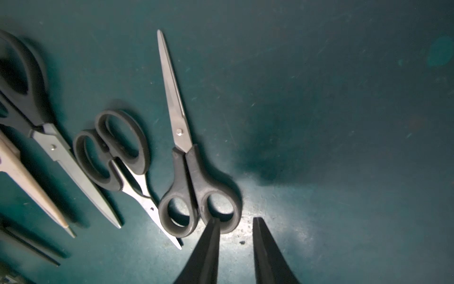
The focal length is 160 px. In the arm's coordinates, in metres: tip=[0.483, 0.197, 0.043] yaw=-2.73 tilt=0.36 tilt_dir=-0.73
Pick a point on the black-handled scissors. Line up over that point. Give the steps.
Black-handled scissors: pixel (205, 186)
Going straight down, the gripper lands at: (230, 230)
Gap right in the image ≈ -0.021 m
Gap up in the image ≈ 0.015 m
Image right, in the arm's axes = (cos(yaw), sin(yaw)) = (cos(-2.73), sin(-2.73)) = (-0.916, -0.400)
Image up, in the arm's axes = (-sin(yaw), cos(yaw)) = (0.400, -0.916)
Move = gap right * image right + gap up * image up = -0.021 * (-0.916, -0.400) + 0.015 * (0.400, -0.916) = (0.025, -0.005) m
New position = tip + move = (0.483, 0.197) + (0.025, -0.005) = (0.508, 0.192) m
Length of the move = sqrt(0.025^2 + (-0.005)^2) = 0.025 m
Lined up to begin with (within 0.02 m)? 0.025 >= 0.02, so no
